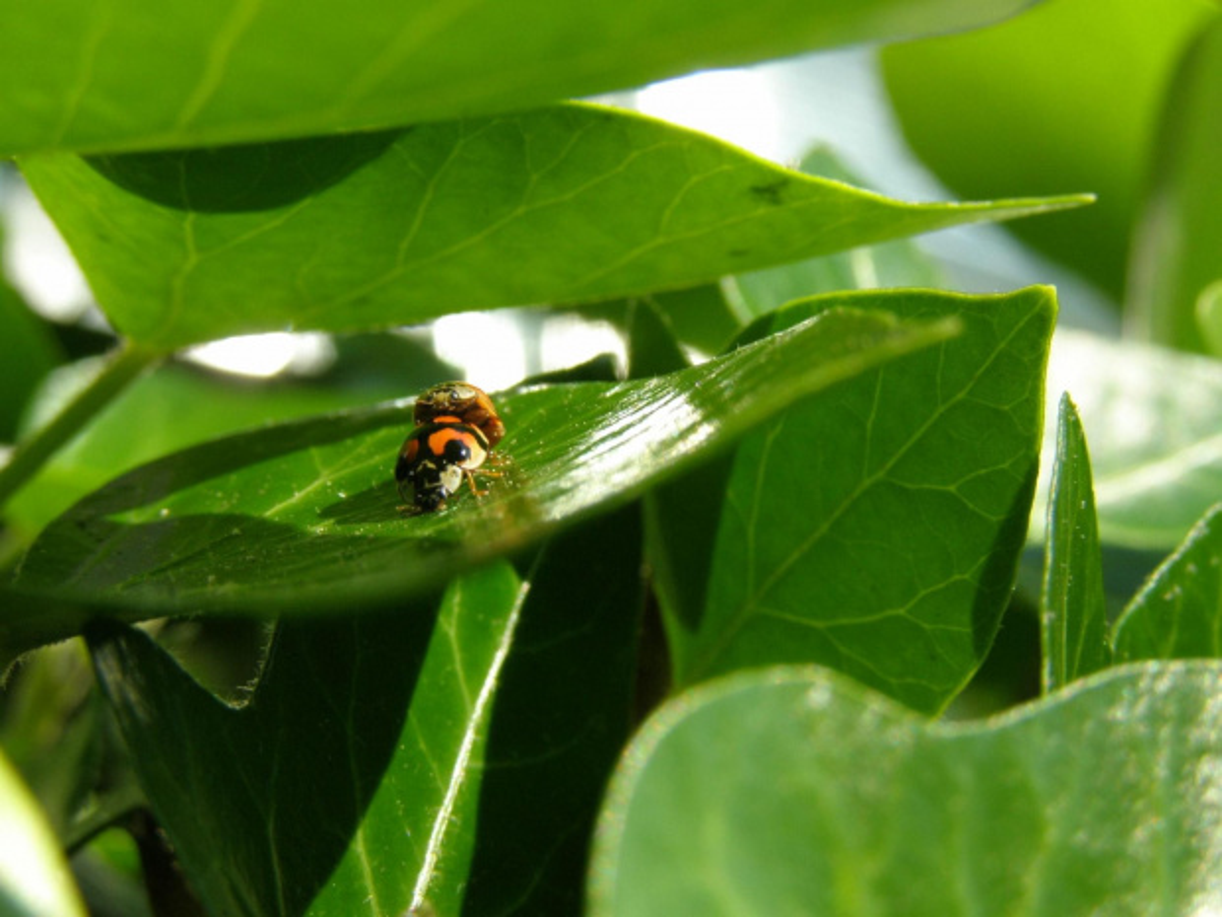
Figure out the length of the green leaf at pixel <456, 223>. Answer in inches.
Maybe 2.2 inches.

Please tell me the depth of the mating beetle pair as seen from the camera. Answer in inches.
Looks like 4.3 inches.

